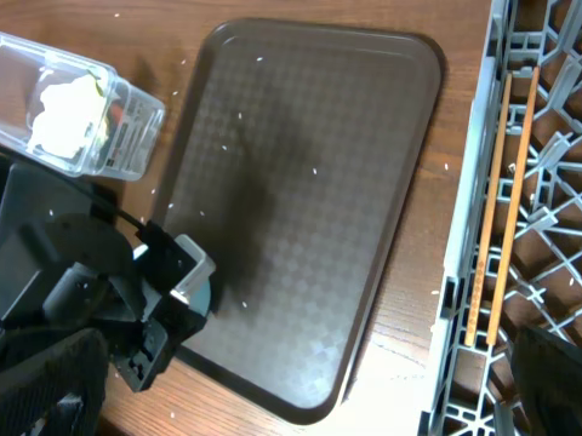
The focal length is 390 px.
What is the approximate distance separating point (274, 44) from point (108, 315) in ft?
1.124

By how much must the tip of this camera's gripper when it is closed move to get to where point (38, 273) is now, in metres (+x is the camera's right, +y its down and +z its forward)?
(-0.152, -0.002, 0.142)

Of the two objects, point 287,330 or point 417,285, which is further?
point 287,330

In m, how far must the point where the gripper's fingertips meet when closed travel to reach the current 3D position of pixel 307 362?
0.334

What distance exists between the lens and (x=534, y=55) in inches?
12.98

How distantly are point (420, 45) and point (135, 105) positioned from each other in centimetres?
33.2

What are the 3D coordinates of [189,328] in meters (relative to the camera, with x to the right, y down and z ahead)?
(-0.098, 0.108, 0.389)

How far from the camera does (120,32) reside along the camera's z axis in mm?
586

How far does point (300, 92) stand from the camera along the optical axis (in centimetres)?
44.3

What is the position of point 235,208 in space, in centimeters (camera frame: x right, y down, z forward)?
(-6.4, -1.1, 46.5)

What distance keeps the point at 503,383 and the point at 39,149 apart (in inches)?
23.07

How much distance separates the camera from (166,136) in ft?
1.719

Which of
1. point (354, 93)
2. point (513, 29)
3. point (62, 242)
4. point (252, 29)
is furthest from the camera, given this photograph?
point (252, 29)

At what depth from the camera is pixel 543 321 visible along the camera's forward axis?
31.7cm

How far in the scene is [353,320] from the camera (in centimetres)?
39.1

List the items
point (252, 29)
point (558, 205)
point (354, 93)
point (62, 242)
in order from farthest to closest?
point (252, 29)
point (354, 93)
point (558, 205)
point (62, 242)

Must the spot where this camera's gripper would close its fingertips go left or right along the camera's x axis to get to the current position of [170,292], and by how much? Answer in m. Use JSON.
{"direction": "left", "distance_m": 0.110}

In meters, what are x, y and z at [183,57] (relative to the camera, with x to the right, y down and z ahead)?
(-0.141, -0.213, 0.528)

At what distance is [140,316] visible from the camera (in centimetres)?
33.1

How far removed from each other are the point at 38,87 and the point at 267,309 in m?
0.539

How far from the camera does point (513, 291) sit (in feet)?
1.053

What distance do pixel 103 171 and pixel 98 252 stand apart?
0.244 m

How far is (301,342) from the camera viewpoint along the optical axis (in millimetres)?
413

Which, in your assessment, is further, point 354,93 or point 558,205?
point 354,93

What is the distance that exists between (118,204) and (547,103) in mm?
514

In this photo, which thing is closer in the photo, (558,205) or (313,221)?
(558,205)

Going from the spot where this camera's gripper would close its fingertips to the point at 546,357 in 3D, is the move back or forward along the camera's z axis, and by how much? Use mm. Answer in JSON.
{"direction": "back", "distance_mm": 20}
